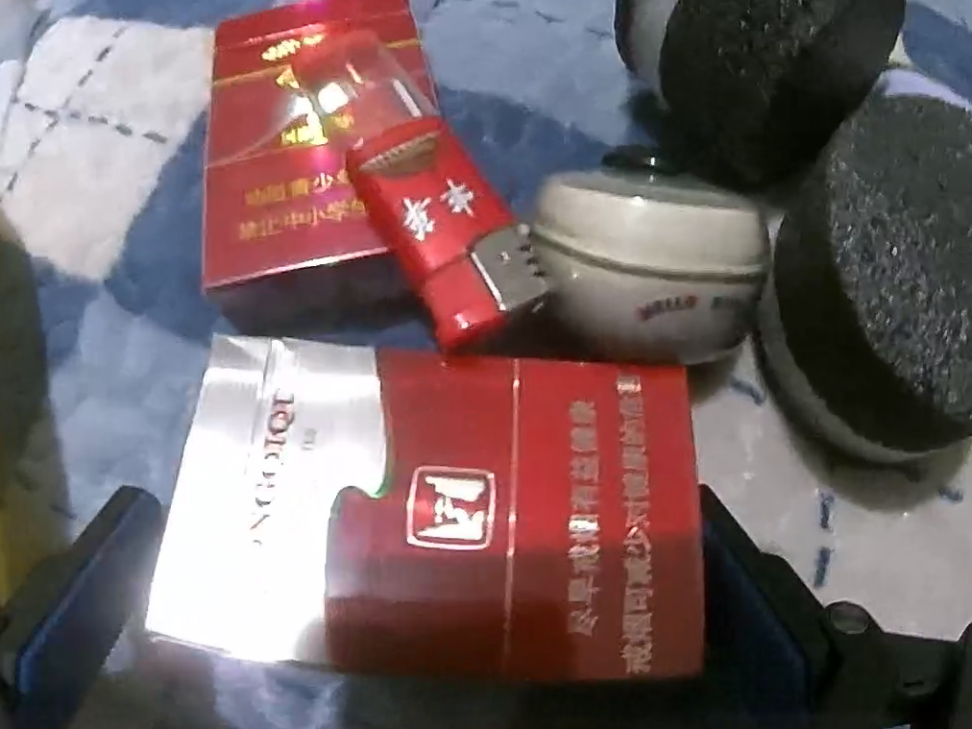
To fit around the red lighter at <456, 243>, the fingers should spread 22 mm.
